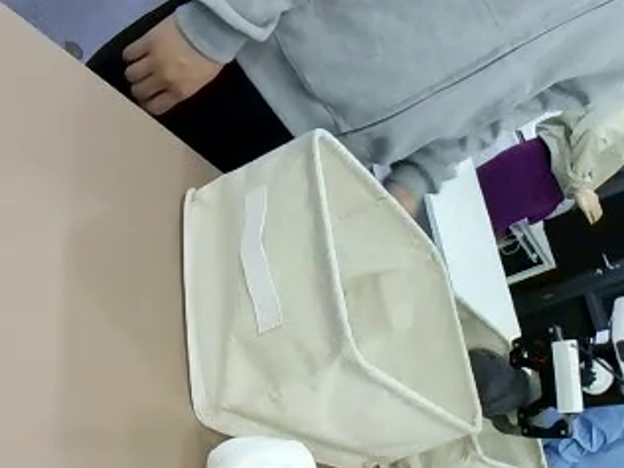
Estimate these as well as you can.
(1) In terms of depth, which comes first from the camera: the spot at pixel <64, 200> or the spot at pixel <141, 182>?
Solution: The spot at pixel <64, 200>, I think.
(2) what is distance of the spot at pixel <366, 366> to the camera
Solution: The camera is 48.3 centimetres from the spot at pixel <366, 366>.
(3) Give me the depth of the spot at pixel <24, 374>.
Solution: 39.2 centimetres or so.
(4) Depth-wise, which is further back, the spot at pixel <251, 214> or the spot at pixel <468, 58>?
Solution: The spot at pixel <468, 58> is further.
(5) camera to the spot at pixel <403, 340> distance pls
Solution: Around 76.0 centimetres.
(6) What is the Euclidean distance between the spot at pixel <403, 340> and the spot at pixel <141, 182>?
Solution: Roughly 33.9 centimetres in a straight line.
(7) Find the real distance, not the image one, between the spot at pixel <366, 366> and the spot at pixel <468, 58>.
Solution: About 38.9 centimetres.
